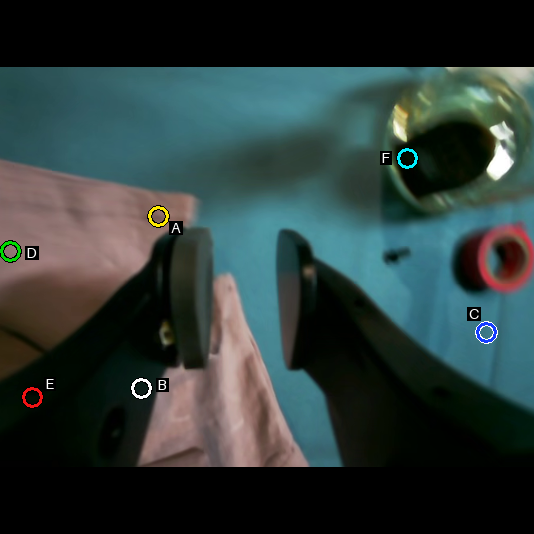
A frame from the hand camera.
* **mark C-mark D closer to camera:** Mark D.
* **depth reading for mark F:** 22 cm.
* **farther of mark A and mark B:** Mark A.
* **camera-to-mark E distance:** 5 cm.
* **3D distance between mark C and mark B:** 27 cm.
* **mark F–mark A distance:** 16 cm.
